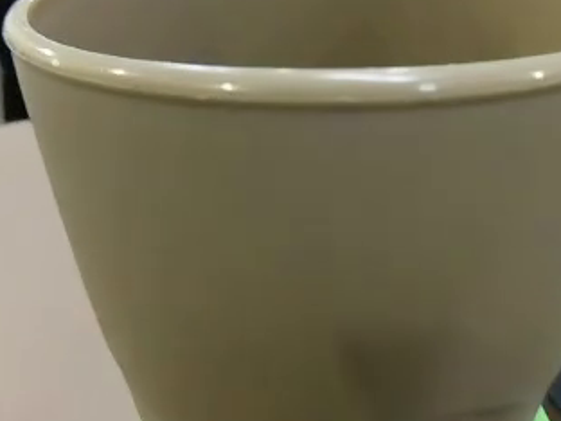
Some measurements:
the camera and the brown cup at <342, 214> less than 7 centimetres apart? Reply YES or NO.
YES

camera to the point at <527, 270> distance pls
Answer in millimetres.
62 millimetres

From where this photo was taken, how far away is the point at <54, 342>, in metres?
0.337 metres

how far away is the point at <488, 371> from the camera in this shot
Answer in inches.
2.7 inches

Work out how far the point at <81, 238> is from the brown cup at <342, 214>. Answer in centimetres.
3.2 centimetres

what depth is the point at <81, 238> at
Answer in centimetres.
7.1 centimetres

